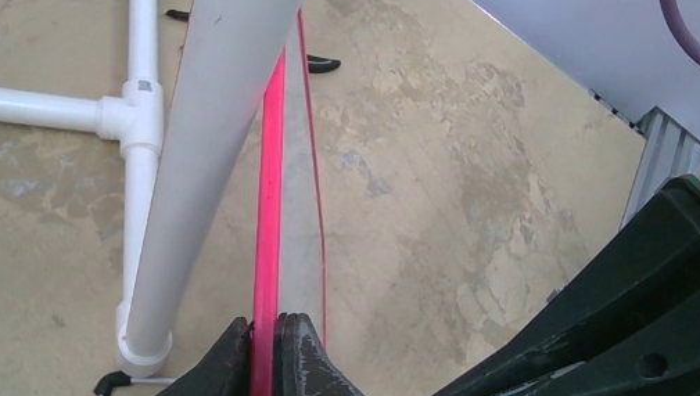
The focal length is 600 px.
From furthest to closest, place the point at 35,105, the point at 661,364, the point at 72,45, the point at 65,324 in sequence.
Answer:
the point at 72,45, the point at 35,105, the point at 65,324, the point at 661,364

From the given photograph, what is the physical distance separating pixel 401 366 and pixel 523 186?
0.882 feet

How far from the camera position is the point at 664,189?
0.213m

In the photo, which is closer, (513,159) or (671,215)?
(671,215)

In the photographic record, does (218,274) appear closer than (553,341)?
No

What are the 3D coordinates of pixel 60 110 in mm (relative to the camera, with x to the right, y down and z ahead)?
(-222, -67, 441)

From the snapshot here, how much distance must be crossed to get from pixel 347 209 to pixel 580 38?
1.547ft

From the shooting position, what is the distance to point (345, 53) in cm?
64.4

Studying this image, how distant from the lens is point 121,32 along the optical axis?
1.750 feet

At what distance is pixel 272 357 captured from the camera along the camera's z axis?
12.7 cm

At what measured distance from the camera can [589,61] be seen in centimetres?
83.5

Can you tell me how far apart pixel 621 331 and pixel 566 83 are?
0.628m

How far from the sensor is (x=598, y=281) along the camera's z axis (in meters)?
0.217

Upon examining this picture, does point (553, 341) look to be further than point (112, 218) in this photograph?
No

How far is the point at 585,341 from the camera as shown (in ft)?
0.723

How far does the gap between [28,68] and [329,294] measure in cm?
31.1

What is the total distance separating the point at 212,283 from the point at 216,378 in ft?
1.201

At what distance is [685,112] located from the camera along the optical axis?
821 mm

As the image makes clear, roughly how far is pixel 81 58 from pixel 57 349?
0.256 metres

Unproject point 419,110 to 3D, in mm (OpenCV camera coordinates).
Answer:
(72, -93, 648)

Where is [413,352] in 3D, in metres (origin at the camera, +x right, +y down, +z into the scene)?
(0.052, 0.129, 0.495)

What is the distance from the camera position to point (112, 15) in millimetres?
539

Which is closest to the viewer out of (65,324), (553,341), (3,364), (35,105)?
(553,341)
